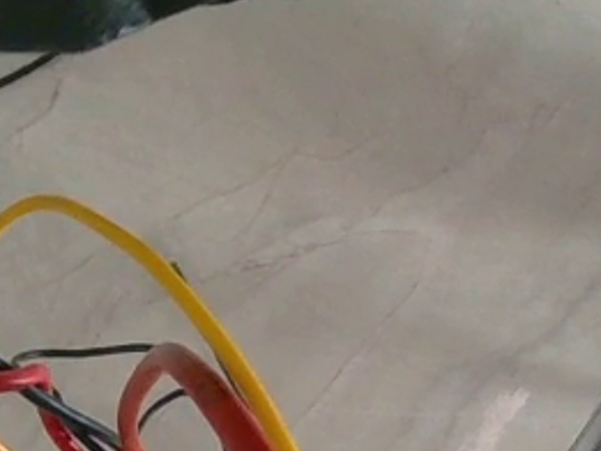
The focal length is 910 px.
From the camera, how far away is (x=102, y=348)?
0.32m

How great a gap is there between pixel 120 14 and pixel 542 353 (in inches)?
12.27

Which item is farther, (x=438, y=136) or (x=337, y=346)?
(x=438, y=136)

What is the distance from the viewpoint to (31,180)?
1.061 ft

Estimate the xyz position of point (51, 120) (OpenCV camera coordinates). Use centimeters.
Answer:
(-8.7, -3.6, 33.1)

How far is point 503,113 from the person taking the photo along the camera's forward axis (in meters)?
0.38

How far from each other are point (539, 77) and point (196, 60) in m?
0.15

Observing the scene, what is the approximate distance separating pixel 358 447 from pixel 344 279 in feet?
0.21

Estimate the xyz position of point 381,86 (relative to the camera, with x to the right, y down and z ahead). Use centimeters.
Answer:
(3.3, -5.5, 36.9)

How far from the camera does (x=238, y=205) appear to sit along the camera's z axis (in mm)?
341

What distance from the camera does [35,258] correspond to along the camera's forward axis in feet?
1.04

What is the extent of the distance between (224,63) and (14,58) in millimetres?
75

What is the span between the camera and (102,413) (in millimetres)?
309

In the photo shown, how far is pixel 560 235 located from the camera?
0.38 metres

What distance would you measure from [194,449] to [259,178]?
10.3 centimetres

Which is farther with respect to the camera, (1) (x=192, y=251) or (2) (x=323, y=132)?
(2) (x=323, y=132)

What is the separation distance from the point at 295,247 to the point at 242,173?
0.111ft

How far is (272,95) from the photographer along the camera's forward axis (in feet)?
1.17

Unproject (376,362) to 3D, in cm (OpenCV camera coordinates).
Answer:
(2.9, 5.2, 34.0)

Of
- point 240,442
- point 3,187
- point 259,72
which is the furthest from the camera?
point 259,72

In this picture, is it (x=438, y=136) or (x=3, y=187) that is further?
(x=438, y=136)

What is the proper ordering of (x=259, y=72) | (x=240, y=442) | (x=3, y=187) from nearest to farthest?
(x=240, y=442), (x=3, y=187), (x=259, y=72)

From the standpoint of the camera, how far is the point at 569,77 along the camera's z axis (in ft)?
1.30
